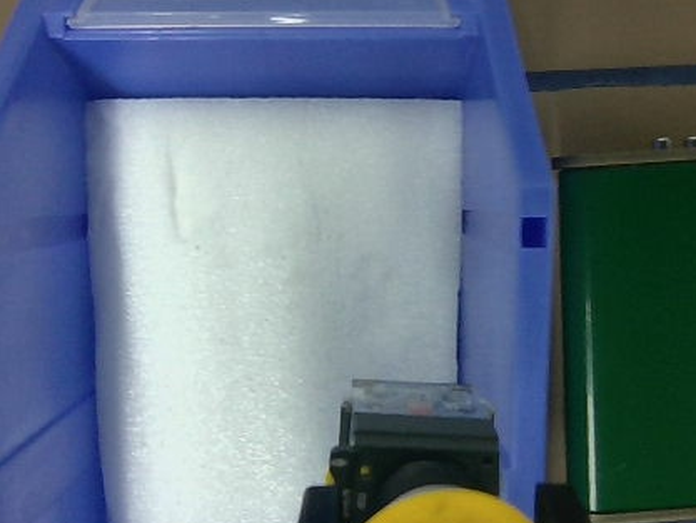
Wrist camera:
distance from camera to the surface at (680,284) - 0.320 meters
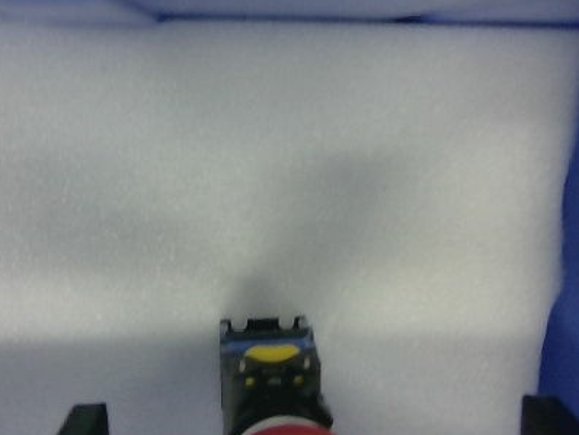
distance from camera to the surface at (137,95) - 0.209 meters
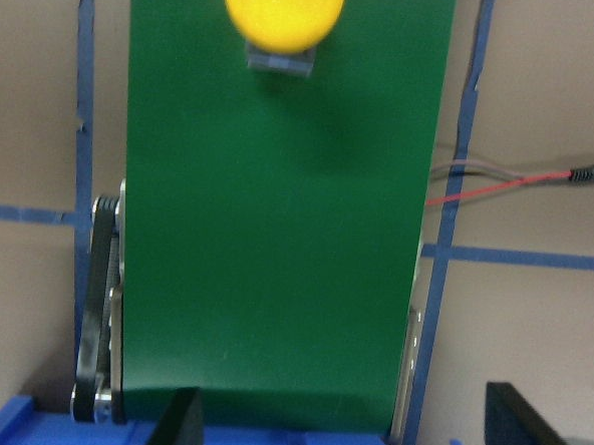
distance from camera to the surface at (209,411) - 0.243 meters
